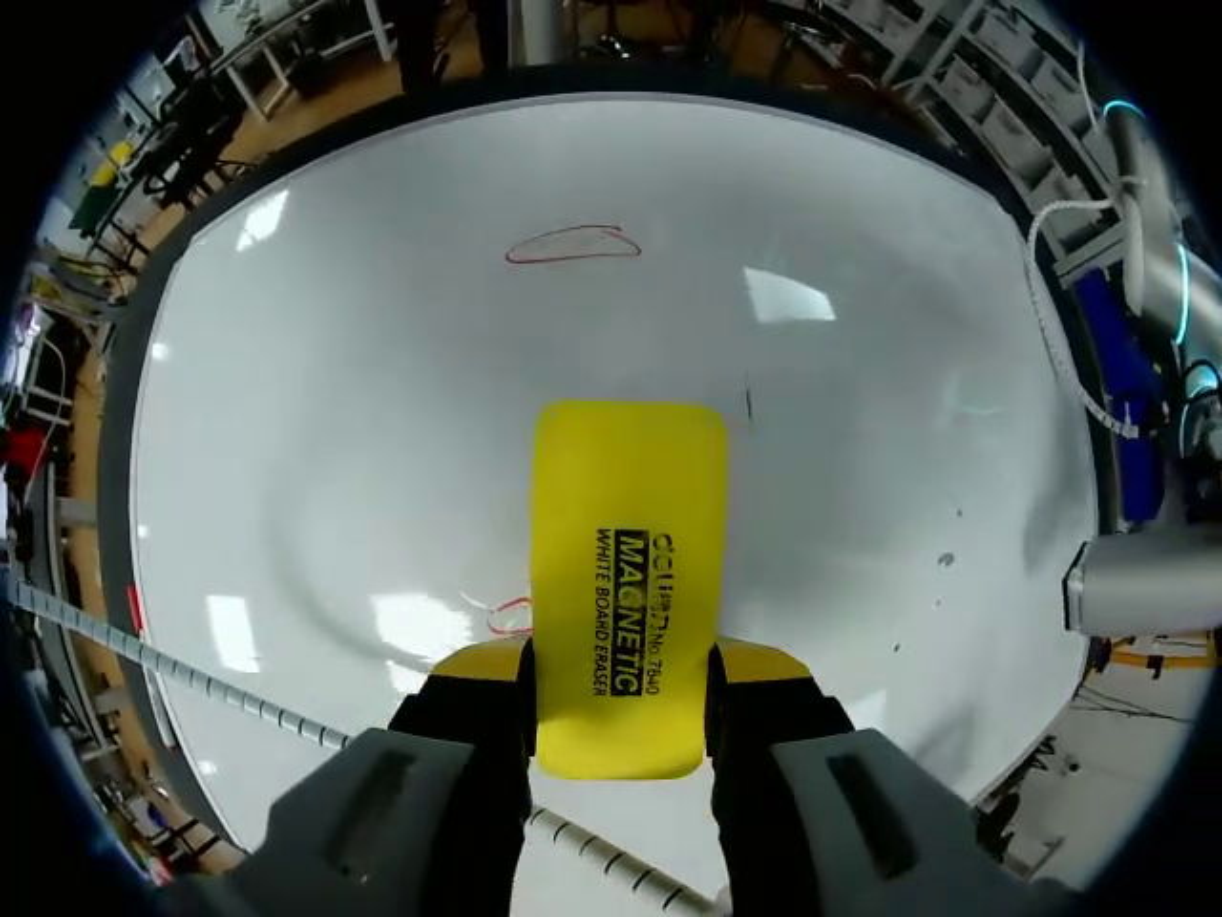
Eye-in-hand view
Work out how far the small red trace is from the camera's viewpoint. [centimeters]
14.7
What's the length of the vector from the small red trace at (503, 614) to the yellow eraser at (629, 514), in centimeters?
8.8
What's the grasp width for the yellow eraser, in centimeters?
4.5
